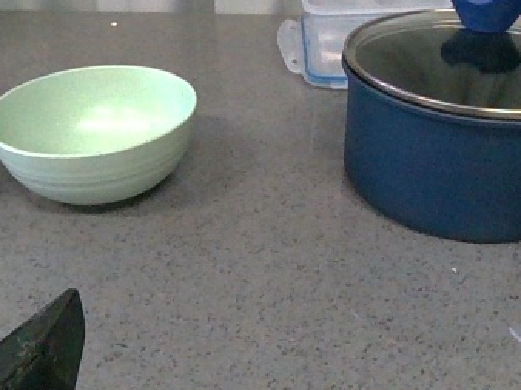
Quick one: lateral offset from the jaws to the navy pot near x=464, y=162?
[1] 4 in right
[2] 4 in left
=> 1
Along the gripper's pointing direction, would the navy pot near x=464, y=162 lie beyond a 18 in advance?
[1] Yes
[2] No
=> 2
